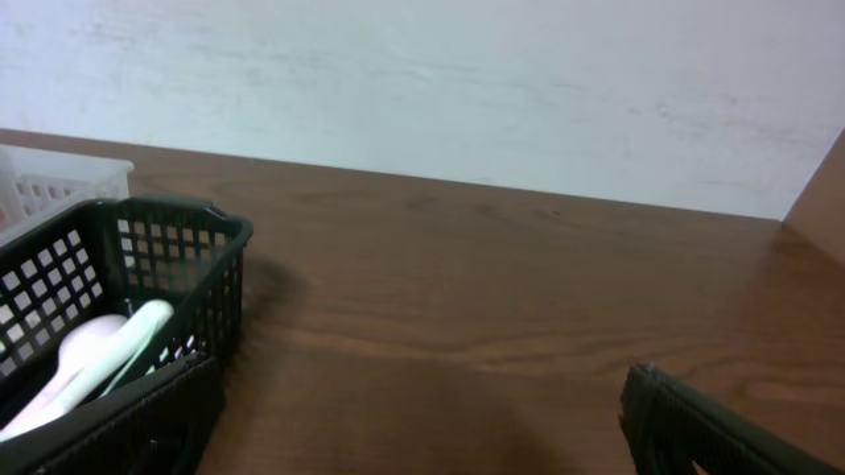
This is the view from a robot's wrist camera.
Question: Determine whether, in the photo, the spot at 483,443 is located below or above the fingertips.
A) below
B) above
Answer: A) below

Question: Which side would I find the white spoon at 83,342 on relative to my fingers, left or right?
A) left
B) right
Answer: A) left

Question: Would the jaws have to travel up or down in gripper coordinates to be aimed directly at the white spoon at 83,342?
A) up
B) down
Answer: B) down

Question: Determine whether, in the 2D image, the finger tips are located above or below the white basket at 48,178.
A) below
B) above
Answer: A) below

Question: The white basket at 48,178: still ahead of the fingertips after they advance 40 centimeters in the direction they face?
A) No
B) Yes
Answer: A) No

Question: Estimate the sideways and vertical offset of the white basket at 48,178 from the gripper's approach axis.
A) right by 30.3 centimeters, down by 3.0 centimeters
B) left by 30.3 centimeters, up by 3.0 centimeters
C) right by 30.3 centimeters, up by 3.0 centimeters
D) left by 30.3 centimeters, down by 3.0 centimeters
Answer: D) left by 30.3 centimeters, down by 3.0 centimeters

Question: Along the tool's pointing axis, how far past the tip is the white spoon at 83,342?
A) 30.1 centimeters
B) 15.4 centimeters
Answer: B) 15.4 centimeters

